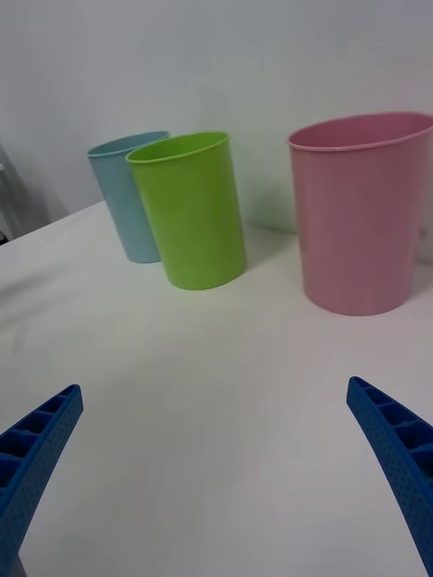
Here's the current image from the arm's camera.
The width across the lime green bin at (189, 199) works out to 0.14 m.
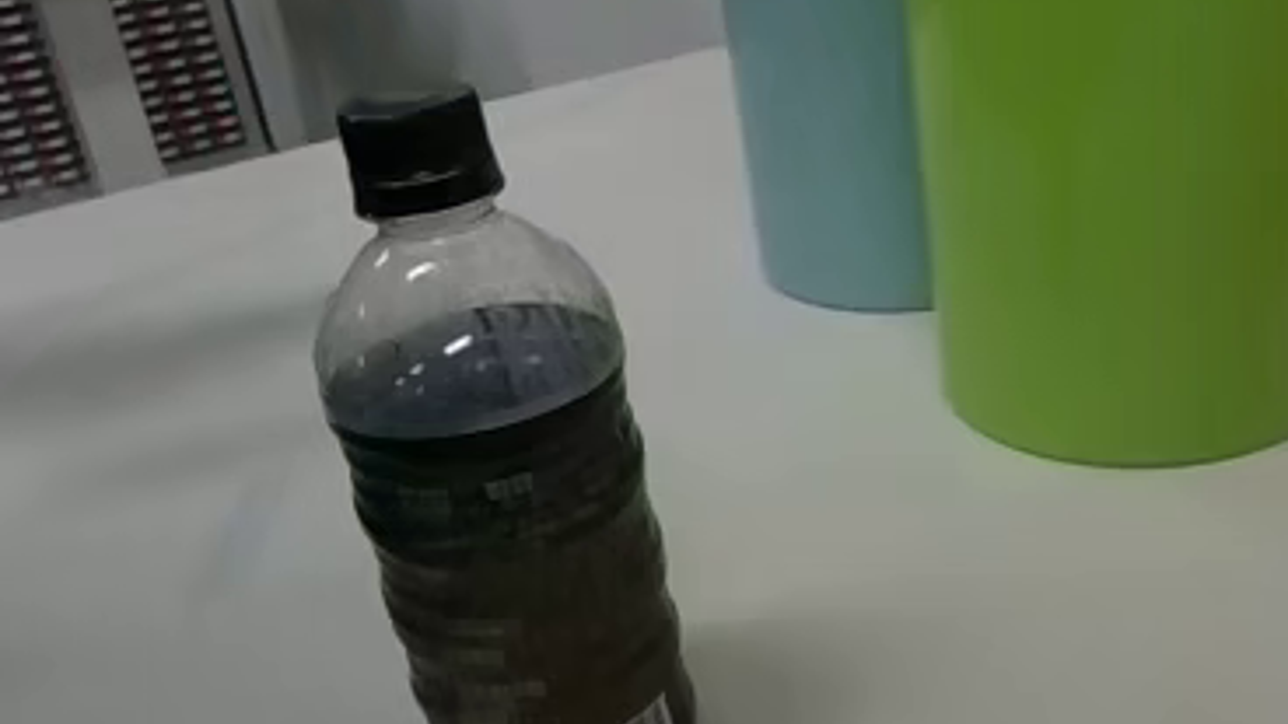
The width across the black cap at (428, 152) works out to 0.03 m.
